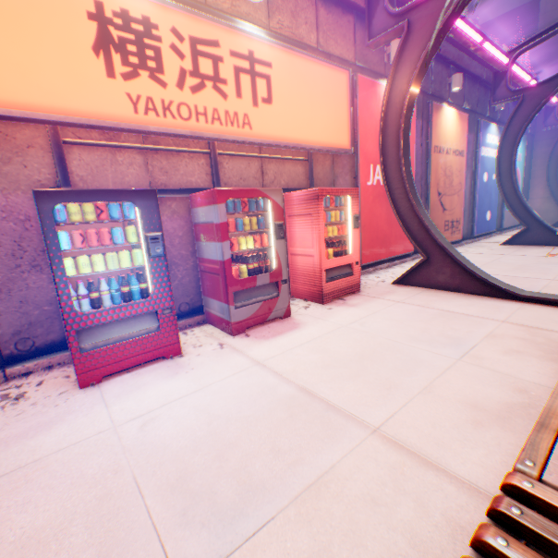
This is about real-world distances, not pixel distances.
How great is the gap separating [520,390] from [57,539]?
3.47m

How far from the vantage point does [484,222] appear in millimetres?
12466

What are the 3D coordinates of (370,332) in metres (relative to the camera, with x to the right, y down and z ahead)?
(1.25, 0.72, 4.02)

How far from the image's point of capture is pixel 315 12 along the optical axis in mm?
5760

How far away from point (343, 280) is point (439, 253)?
1.88 metres

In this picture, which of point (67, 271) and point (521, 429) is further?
point (67, 271)

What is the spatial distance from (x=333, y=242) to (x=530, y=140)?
1752cm

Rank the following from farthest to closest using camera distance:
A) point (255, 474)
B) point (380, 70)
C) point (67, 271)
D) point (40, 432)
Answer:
point (380, 70)
point (67, 271)
point (40, 432)
point (255, 474)

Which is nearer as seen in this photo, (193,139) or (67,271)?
(67,271)

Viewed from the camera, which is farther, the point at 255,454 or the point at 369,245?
the point at 369,245

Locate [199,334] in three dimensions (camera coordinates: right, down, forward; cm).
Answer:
(-119, 83, 440)

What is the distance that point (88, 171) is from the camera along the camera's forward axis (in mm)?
3834

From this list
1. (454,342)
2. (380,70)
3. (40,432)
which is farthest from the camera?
(380,70)

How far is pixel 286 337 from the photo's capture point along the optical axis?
405 cm

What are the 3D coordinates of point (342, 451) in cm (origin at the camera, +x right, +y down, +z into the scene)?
(44, 120, 207)

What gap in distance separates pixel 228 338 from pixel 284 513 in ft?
8.73

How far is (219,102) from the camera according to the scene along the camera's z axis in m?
4.51

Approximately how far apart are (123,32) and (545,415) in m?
5.36

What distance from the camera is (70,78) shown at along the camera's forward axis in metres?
3.39

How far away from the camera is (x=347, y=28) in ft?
20.8

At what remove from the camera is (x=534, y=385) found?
8.55ft

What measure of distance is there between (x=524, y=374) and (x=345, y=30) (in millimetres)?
7224

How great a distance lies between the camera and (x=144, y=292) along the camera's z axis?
3586 mm
